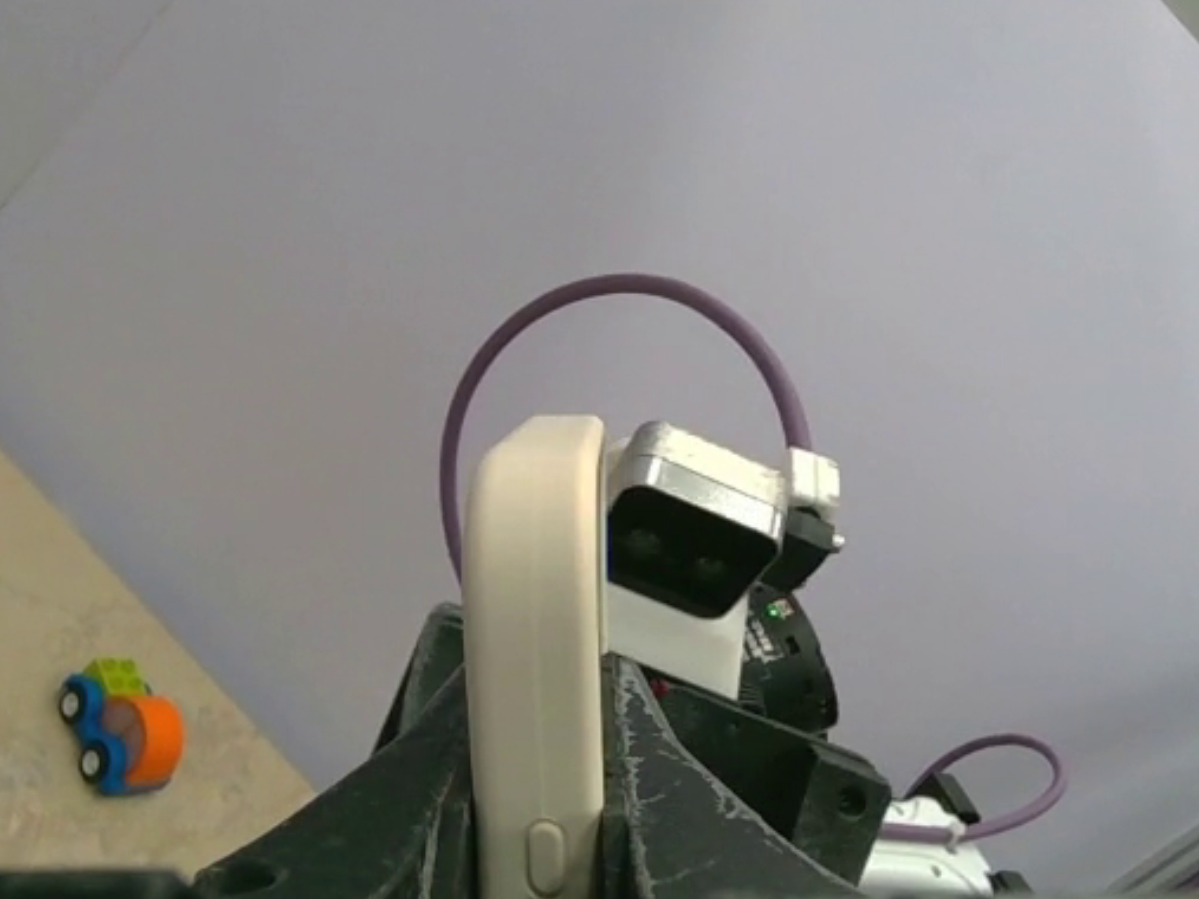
**Question:** Tell me how wide the toy car is.
[a] 101 millimeters [b] 66 millimeters [c] 153 millimeters
**Answer:** [b] 66 millimeters

**Question:** From end to end, how long is the toy car?
[a] 543 millimeters [b] 310 millimeters [c] 177 millimeters [d] 101 millimeters
**Answer:** [d] 101 millimeters

**Question:** Say the depth of the toy car.
[a] 695 millimeters [b] 368 millimeters
**Answer:** [a] 695 millimeters

